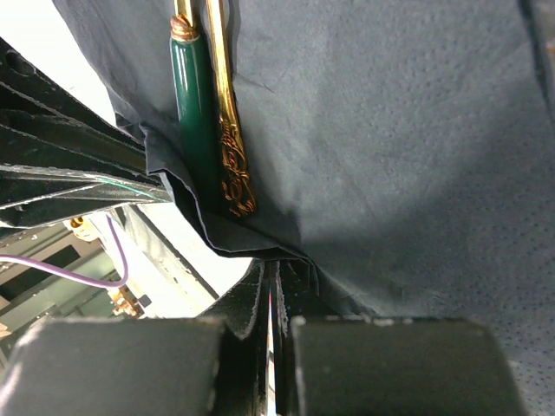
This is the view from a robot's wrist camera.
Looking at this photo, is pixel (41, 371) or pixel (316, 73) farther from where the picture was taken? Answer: Pixel (316, 73), I'd say.
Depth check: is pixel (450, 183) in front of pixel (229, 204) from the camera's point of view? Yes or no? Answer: yes
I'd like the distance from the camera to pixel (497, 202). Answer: About 6.5 centimeters.
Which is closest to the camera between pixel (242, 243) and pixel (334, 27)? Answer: Pixel (334, 27).
